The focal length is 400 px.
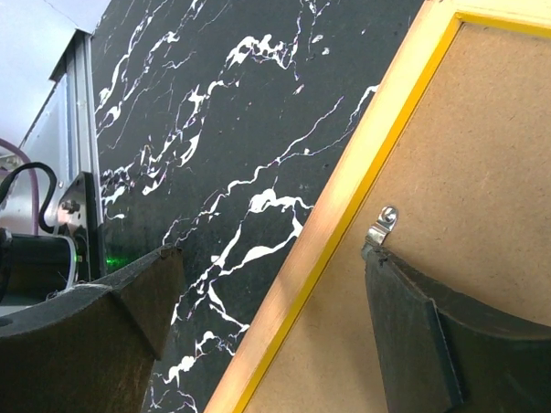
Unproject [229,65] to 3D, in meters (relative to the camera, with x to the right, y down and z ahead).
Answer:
(-0.030, -0.094, 0.265)

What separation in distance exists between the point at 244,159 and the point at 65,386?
17.5 cm

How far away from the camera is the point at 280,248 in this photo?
0.205 meters

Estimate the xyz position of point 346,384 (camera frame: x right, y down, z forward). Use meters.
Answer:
(0.028, 0.070, 0.155)

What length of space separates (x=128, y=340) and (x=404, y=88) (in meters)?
0.128

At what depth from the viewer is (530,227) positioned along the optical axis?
11.7 centimetres

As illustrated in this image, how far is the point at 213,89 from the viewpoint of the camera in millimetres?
273

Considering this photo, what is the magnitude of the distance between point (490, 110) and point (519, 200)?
3.3 cm

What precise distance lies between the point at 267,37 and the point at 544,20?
15.7cm

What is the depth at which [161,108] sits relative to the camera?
0.323 metres

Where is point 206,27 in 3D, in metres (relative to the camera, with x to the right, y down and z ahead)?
(-0.051, -0.133, 0.295)

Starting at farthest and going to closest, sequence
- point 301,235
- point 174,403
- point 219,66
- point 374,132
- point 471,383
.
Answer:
point 219,66, point 174,403, point 301,235, point 374,132, point 471,383

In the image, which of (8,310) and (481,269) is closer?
(481,269)

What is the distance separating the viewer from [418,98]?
15.0cm

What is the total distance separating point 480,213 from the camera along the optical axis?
12.8 cm

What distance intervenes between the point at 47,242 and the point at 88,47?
263mm

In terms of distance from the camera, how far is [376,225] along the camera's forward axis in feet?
0.513

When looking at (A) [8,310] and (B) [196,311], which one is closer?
(B) [196,311]

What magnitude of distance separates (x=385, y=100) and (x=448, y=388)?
0.371 ft

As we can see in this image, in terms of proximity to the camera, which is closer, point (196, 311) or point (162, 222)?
point (196, 311)

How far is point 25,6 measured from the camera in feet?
1.490

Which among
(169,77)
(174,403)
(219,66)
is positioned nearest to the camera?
(174,403)

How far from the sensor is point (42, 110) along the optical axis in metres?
0.581
